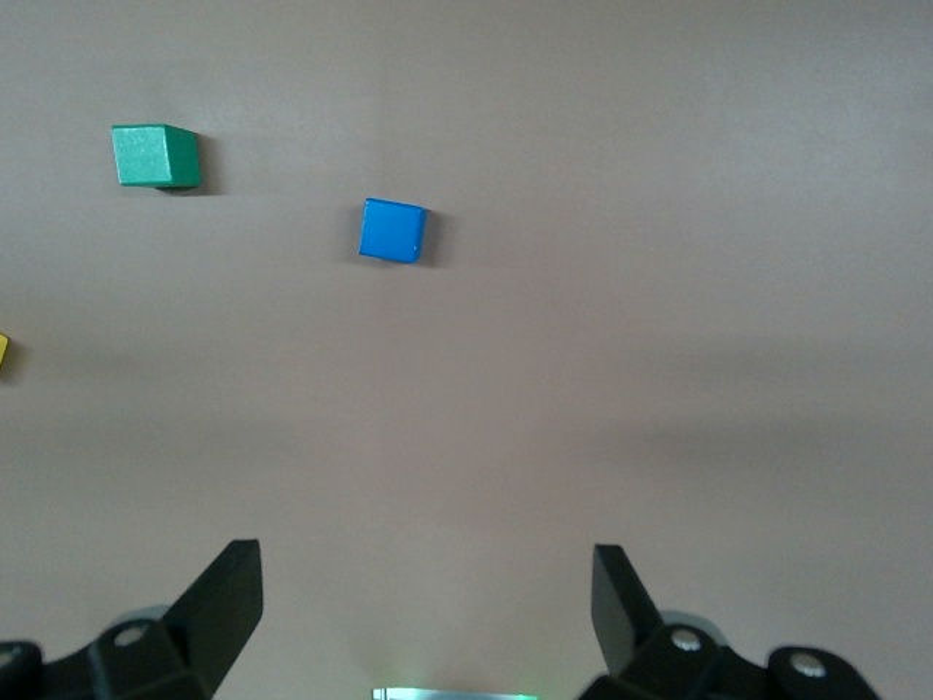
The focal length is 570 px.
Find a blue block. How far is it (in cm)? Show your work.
Pixel: (394, 225)
Endpoints: (362, 226), (422, 236)
Apparent span = sqrt((422 - 362)**2 + (236 - 226)**2) = 61 px
Physical span ~ 5.2 cm
Depth = focal length * physical span / apparent span = 570 * 5.2 / 61 = 48.6 cm
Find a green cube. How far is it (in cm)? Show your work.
Pixel: (156, 153)
Endpoints: (155, 124), (155, 187)
Apparent span = 187 - 124 = 63 px
Physical span ~ 5.1 cm
Depth = focal length * physical span / apparent span = 570 * 5.1 / 63 = 46.1 cm
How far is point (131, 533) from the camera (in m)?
0.62
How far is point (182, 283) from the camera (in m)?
0.56
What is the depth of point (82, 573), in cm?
63.7
